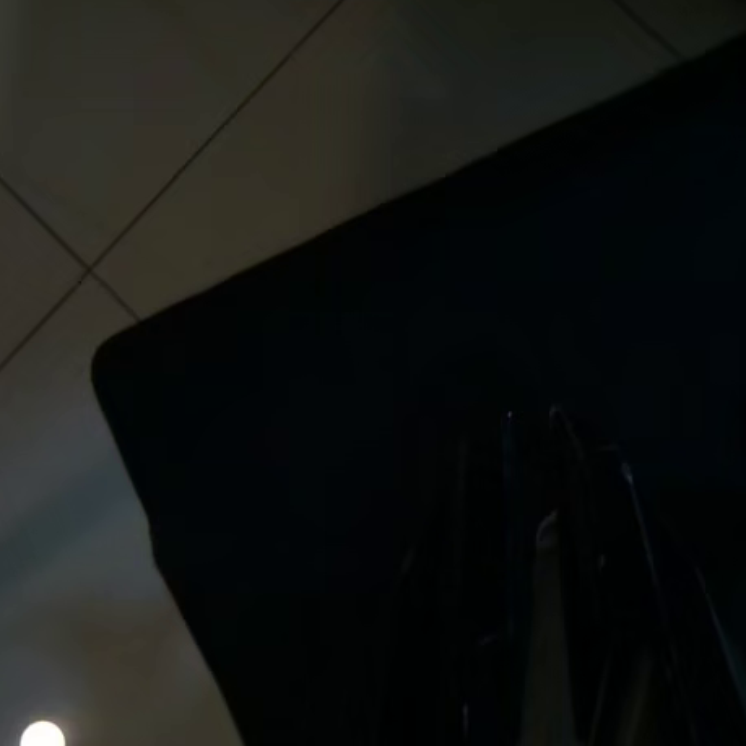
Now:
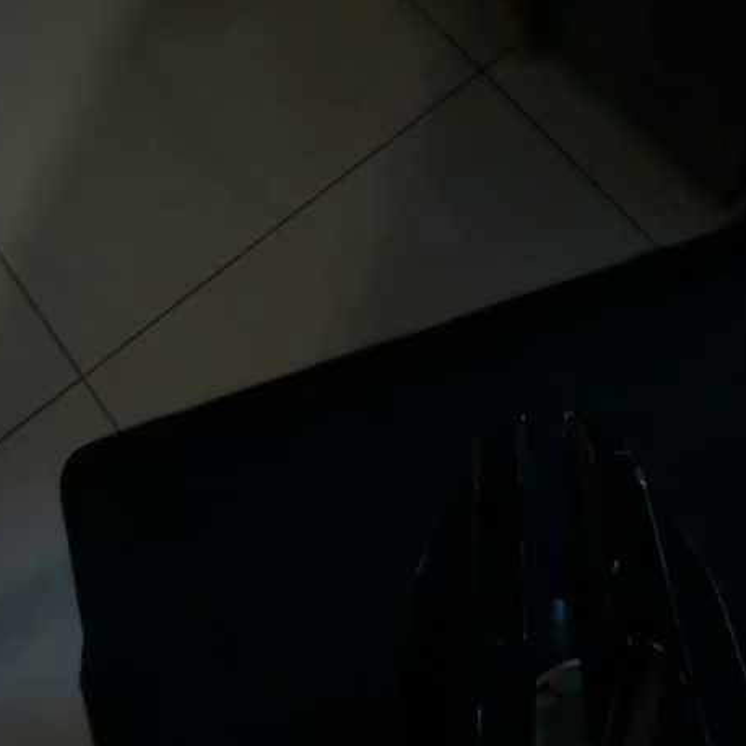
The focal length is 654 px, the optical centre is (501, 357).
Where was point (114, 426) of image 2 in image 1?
[133, 317]
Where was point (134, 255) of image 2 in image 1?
[112, 134]
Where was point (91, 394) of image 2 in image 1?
[102, 286]
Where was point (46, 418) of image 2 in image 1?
[63, 317]
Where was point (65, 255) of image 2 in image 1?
[40, 144]
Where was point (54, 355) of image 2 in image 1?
[55, 251]
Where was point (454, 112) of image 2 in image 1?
out of view
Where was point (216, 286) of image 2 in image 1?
[206, 155]
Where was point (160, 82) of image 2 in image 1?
out of view
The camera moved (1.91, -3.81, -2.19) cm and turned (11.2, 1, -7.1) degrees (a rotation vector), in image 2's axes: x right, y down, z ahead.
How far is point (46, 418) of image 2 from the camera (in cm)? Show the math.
Match in image 1: (63, 317)
Lens distortion: too large to triangulate
Estimated depth ≈ 77.1 cm
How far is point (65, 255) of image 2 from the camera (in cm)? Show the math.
Match in image 1: (40, 144)
Lens distortion: too large to triangulate
Estimated depth ≈ 81.9 cm
